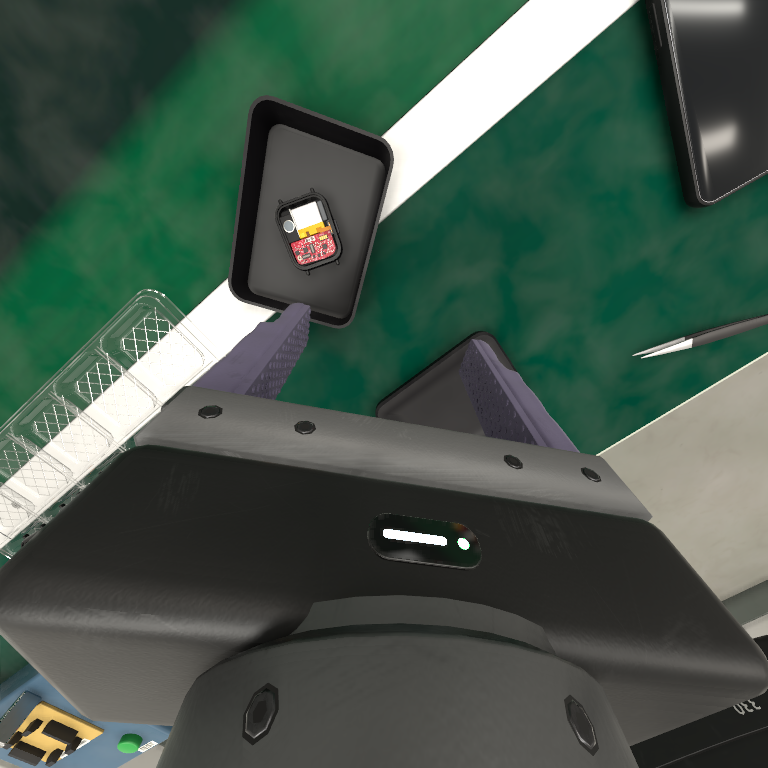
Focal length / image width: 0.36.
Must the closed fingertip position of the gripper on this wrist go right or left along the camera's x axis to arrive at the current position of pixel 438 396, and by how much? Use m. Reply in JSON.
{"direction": "right", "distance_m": 0.043}

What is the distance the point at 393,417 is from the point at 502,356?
10.2cm

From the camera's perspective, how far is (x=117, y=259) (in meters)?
0.22

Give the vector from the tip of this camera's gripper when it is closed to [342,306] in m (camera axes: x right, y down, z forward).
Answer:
(-0.034, -0.032, 0.046)

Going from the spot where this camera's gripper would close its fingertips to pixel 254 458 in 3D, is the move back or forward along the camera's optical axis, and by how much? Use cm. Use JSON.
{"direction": "back", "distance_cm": 12.4}

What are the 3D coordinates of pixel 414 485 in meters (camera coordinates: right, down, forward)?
(0.006, 0.020, 0.061)

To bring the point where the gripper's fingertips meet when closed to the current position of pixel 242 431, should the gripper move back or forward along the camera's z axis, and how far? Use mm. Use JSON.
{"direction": "back", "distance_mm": 120}

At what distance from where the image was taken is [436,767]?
25 mm

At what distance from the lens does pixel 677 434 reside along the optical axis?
3.835 feet

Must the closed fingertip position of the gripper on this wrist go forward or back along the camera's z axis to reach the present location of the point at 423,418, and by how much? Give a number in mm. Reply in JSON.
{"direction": "forward", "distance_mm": 76}

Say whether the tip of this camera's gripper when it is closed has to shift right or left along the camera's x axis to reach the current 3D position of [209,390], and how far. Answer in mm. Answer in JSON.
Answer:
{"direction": "left", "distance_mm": 45}

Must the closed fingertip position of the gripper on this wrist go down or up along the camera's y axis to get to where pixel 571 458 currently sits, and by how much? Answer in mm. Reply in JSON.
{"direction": "down", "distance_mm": 46}

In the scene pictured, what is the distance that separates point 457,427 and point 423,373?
5.9 cm

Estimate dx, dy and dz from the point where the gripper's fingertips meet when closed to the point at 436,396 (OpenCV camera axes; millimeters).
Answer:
(41, 37, 70)

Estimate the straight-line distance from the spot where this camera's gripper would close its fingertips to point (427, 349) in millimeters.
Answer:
71

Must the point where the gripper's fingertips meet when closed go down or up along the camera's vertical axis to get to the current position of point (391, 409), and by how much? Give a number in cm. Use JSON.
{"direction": "down", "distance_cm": 4.8}

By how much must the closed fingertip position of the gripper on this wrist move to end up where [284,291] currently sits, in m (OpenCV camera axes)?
(-0.076, -0.042, 0.040)

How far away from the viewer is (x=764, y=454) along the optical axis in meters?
1.22

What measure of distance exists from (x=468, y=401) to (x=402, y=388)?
58 mm

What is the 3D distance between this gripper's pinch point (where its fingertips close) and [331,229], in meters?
0.09
